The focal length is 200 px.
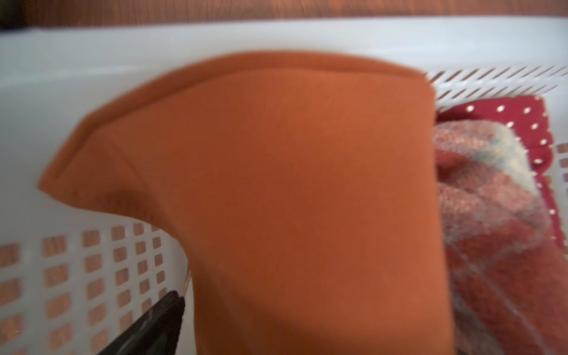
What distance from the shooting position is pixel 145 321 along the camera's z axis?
0.072m

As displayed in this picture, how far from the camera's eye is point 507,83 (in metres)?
0.118

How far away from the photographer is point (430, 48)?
0.082m

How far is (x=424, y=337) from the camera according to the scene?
2.45 inches

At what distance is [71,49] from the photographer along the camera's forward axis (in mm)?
59

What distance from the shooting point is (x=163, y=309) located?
79 mm

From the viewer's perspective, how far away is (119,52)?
62 millimetres
